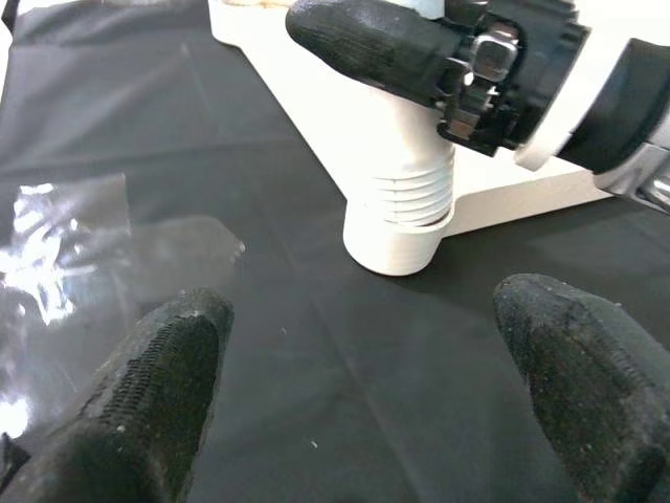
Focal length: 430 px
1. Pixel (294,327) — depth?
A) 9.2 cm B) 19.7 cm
B) 19.7 cm
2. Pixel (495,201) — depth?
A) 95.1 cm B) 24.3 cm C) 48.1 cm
B) 24.3 cm
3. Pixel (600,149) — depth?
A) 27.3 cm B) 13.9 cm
B) 13.9 cm
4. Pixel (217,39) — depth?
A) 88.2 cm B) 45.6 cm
B) 45.6 cm
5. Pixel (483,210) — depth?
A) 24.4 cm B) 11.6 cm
A) 24.4 cm
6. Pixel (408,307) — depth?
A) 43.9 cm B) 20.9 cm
B) 20.9 cm
